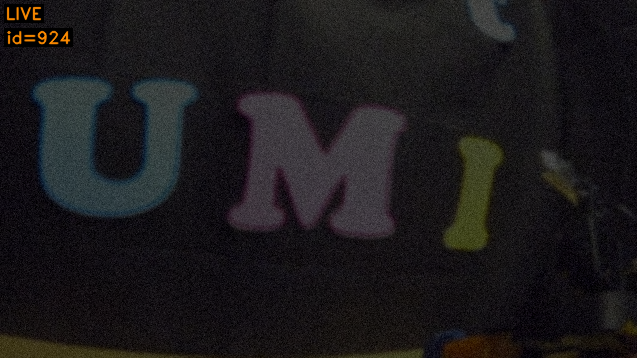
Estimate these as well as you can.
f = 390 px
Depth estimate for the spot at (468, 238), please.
35.1 in
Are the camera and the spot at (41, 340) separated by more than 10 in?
Yes
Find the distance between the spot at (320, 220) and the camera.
30.8 in
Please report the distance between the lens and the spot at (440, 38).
34.7 in
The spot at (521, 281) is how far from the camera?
37.7 in
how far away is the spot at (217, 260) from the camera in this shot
28.6 in
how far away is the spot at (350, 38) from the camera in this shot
32.1 in
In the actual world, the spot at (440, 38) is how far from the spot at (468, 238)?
21.7 in
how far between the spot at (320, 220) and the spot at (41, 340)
27.5 in
